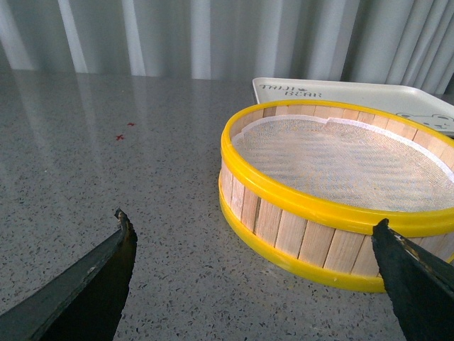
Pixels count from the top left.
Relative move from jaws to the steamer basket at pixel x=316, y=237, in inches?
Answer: right: 2.0 in, down: 2.4 in, forward: 2.5 in
